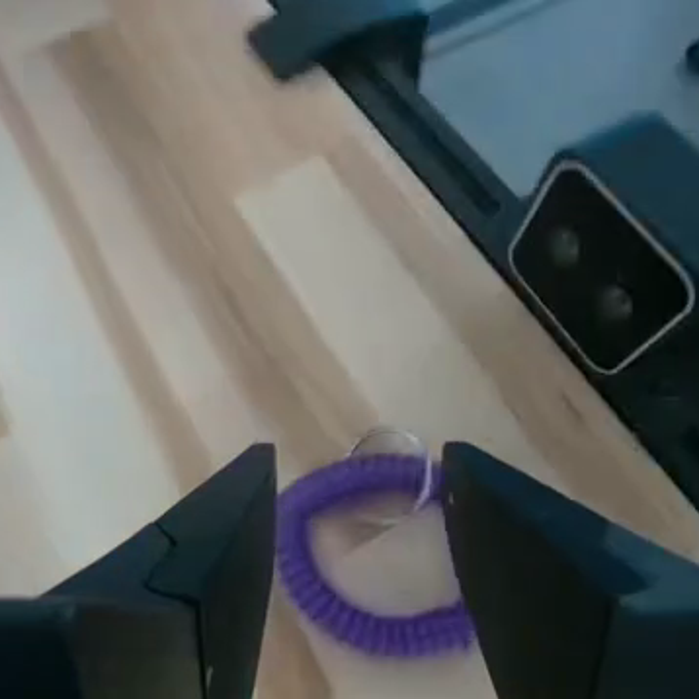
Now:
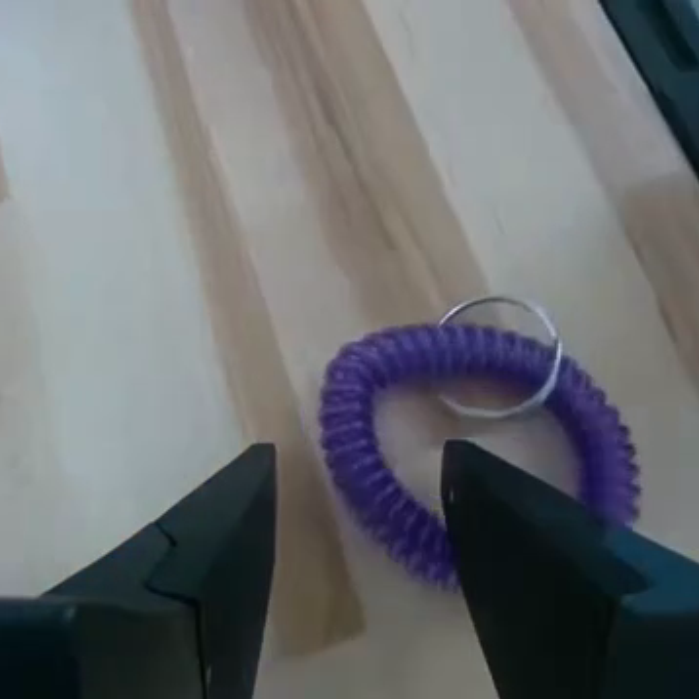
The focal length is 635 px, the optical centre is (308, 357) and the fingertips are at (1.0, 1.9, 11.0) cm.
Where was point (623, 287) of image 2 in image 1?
[475, 393]
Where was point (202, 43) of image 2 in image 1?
[128, 272]
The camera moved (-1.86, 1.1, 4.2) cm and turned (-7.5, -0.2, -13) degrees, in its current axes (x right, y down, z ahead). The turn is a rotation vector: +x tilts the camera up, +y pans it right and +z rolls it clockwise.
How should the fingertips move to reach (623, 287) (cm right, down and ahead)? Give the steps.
In image 1: (475, 393)
Lens distortion: small
Corrected for the turn = (475, 393) rotated by (7.5, 0.2, 13) degrees = (474, 347)
Shift in x = 474 − 623 = -149 px
Pixels from centre = 474 − 308 = 166 px
Depth = (focal length × move right − pixels from centre × move ahead) / shift = (635 × (-1.86) − 166 × 4.2) / (-149) = (-1181.1 − 697.2) / (-149) = -1878.3 / (-149) = 12.6 cm
Right of the camera = (x − centre x) × depth / focal length = (623 − 308) × 12.6 / 635 = 6.3 cm
Down from the camera = (y − centre y) × depth / focal length = (287 − 357) × 12.6 / 635 = -1.4 cm
Offset = (right, down, depth) − fingertips = (6.3, -1.4, 12.6) − (1.0, 1.9, 11.0) = (5.3, -3.3, 1.6) cm
Between the fingers? no
